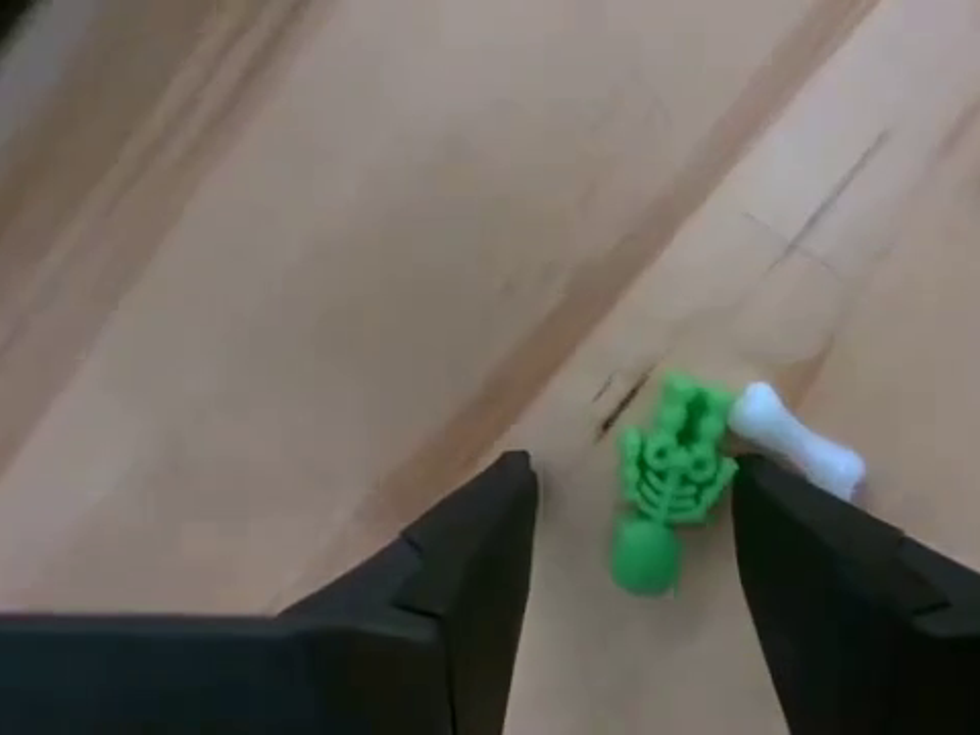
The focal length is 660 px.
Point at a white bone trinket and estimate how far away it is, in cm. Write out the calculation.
Pixel: (801, 439)
Edge pixels: (735, 399), (862, 484)
Size in pixels = √((862 - 735)² + (484 - 399)²) = 153 px
Real size ≈ 2.6 cm
Distance from the camera = focal length · real size / size in pixels = 660 · 2.6 / 153 = 11.2 cm
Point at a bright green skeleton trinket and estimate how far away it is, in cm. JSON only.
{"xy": [666, 486], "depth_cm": 10.3}
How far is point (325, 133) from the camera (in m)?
0.101
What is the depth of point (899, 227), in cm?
10.8
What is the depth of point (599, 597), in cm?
11.4
